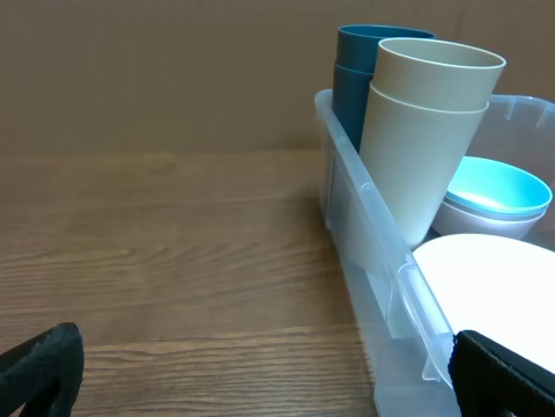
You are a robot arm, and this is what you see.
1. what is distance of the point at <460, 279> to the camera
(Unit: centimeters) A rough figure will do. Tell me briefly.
Roughly 33 centimeters from the viewpoint.
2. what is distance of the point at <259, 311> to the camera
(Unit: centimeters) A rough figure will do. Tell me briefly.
Roughly 33 centimeters from the viewpoint.
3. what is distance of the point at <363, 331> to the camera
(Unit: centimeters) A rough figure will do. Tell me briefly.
Roughly 31 centimeters from the viewpoint.
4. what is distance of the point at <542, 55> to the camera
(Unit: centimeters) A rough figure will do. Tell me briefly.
Roughly 61 centimeters from the viewpoint.
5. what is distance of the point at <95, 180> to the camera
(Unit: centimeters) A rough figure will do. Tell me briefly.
Roughly 51 centimeters from the viewpoint.
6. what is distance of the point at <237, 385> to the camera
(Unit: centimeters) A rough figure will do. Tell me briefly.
Roughly 27 centimeters from the viewpoint.
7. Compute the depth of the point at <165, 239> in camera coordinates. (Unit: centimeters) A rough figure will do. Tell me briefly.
The depth is 41 centimeters.
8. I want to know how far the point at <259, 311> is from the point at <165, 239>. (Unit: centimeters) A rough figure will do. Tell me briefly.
They're about 14 centimeters apart.
